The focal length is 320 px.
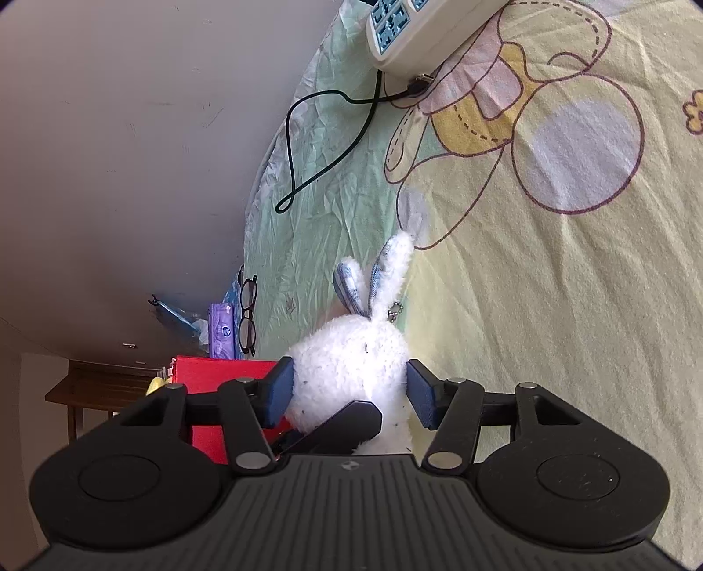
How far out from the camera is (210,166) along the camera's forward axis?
57.4 cm

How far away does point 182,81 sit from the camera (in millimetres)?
391

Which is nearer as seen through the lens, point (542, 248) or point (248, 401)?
point (248, 401)

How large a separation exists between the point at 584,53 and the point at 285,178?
43.7cm

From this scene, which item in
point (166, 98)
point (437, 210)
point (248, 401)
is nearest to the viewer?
point (248, 401)

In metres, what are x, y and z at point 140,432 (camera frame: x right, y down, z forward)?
(-0.048, 0.034, 0.058)

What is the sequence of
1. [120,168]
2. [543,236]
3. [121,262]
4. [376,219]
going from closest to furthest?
[543,236] → [376,219] → [120,168] → [121,262]

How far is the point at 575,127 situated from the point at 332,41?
34.2 centimetres

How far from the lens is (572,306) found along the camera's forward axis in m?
0.101

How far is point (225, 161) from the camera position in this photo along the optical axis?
57.1 centimetres

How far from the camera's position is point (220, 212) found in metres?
0.711

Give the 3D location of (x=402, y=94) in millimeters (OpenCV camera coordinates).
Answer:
(38, -141, 211)

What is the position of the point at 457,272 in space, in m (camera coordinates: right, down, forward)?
(0.053, -0.006, 0.159)

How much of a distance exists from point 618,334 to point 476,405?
6.0 centimetres

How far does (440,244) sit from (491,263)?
0.037 m

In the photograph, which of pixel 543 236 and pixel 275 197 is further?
pixel 275 197

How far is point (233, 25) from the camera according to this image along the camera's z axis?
32.5cm

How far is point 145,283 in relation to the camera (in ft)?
3.186

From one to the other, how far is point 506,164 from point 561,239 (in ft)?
0.155

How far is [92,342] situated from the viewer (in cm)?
155.9

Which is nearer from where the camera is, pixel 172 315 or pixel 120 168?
pixel 120 168

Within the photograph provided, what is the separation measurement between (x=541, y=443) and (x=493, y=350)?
0.080m

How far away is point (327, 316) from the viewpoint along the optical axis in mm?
284
